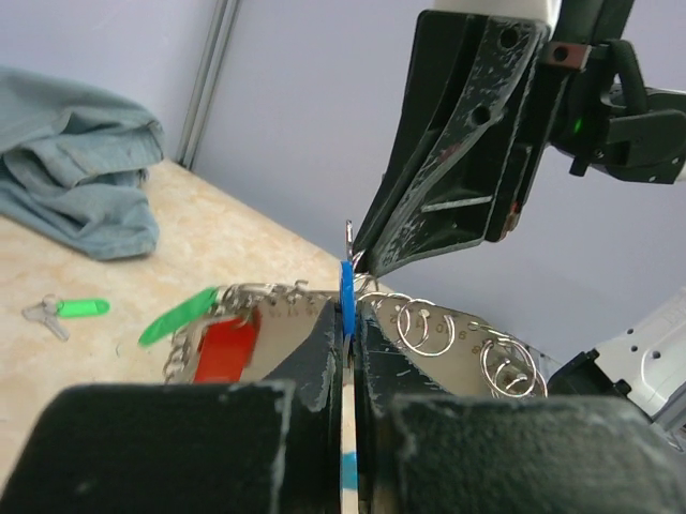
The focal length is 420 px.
Work out whether the surface at <472, 138> or the surface at <274, 77> is the more distant one.
[a] the surface at <472, 138>
[b] the surface at <274, 77>
Answer: b
Need depth of the surface at <619, 379> from the camera.
[a] 606 millimeters
[b] 908 millimeters
[c] 269 millimeters
[d] 404 millimeters
Answer: d
camera to the surface at <321, 232> distance pls
[a] 1482 millimeters
[b] 4697 millimeters
[c] 2638 millimeters
[d] 832 millimeters
Answer: d
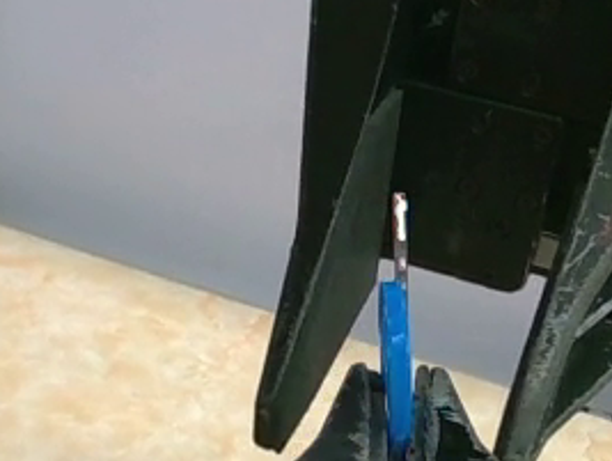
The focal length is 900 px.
Work out whether the surface at <56, 452> or the surface at <441, 388> is the more distant one.
[a] the surface at <56, 452>
[b] the surface at <441, 388>
Answer: a
Need depth of the surface at <157, 21> from the camera.
[a] 1698 millimeters
[b] 808 millimeters
[c] 183 millimeters
[d] 385 millimeters
Answer: b
camera to the surface at <200, 391> distance pls
[a] 1077 millimeters
[b] 394 millimeters
[c] 651 millimeters
[d] 239 millimeters
Answer: c
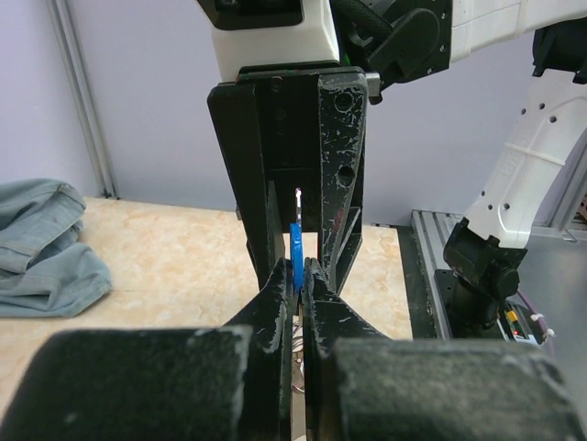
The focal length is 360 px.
Work out whether the surface at <410, 220> or the surface at <317, 163> is the more distant one.
[a] the surface at <410, 220>
[b] the surface at <317, 163>
Answer: a
Need depth of the surface at <367, 58> from the camera.
[a] 235 millimeters
[b] 477 millimeters
Answer: a
camera to the surface at <95, 276> distance pls
[a] 543 millimeters
[b] 307 millimeters
Answer: a
